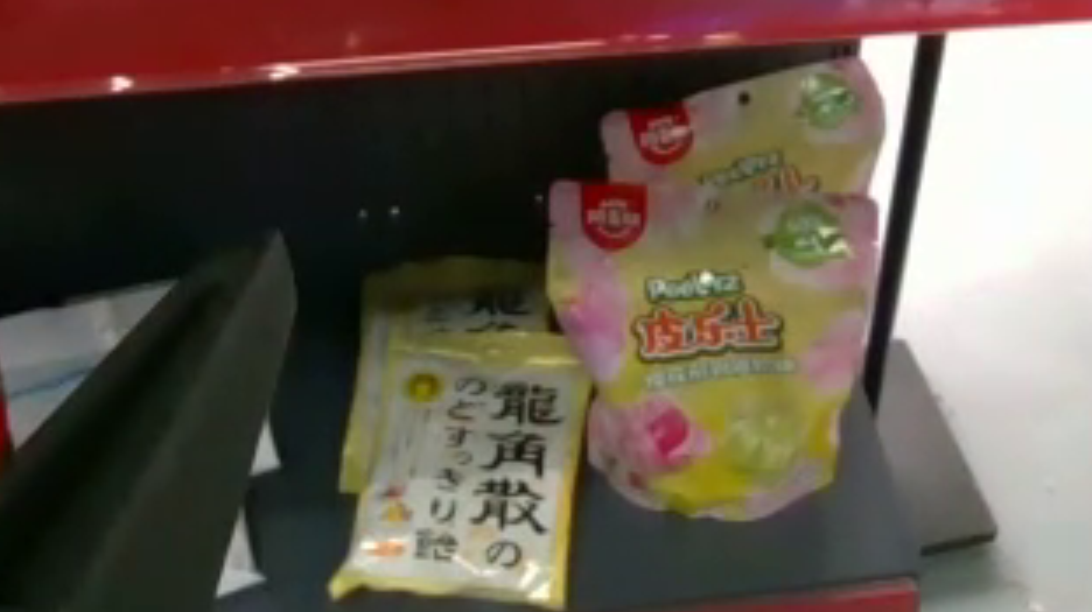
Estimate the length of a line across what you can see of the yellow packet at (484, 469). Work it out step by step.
Physical size ≈ 11.8 cm
Edges: (381, 457), (572, 480)
Size in the image = sqrt((572 - 381)^2 + (480 - 457)^2) = 192 px
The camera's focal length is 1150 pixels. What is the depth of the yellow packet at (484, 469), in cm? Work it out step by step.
Depth = focal length * physical size / size in the image = 1150 * 11.8 / 192 = 70.7 cm
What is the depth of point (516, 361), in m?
0.763
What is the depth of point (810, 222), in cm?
60.4
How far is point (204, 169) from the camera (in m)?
0.799
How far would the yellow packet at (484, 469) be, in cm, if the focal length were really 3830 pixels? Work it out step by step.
Depth = focal length * physical size / size in the image = 3830 * 11.8 / 192 = 235.4 cm
